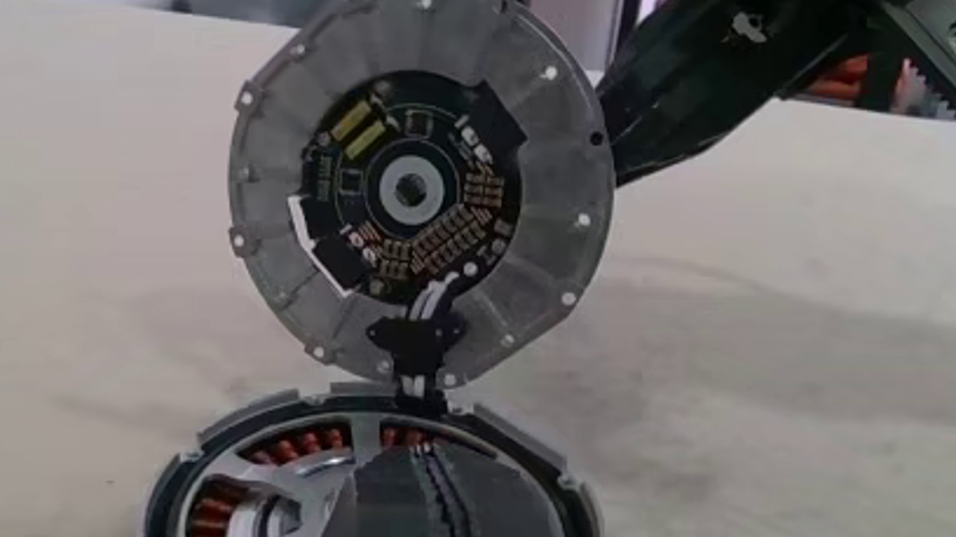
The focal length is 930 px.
how wide is the lid, more than 100 mm?
A. Yes B. No

B. No

Estimate how far from the lens the lid is.
A. 186 mm B. 88 mm

A. 186 mm

